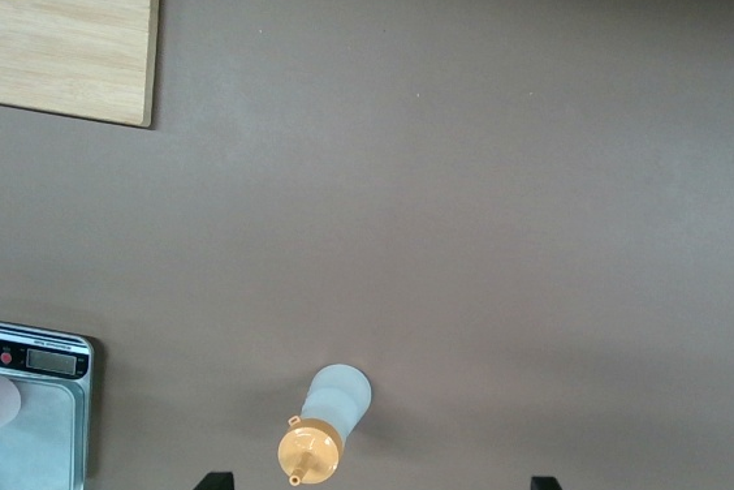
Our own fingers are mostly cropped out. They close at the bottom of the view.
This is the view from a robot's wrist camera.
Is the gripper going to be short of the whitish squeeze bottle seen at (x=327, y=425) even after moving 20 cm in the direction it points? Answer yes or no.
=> yes
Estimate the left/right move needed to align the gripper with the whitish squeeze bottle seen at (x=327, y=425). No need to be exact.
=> It's 7 cm left.
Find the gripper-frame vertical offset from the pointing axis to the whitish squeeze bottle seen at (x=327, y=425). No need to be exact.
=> Move the gripper 8 cm down.
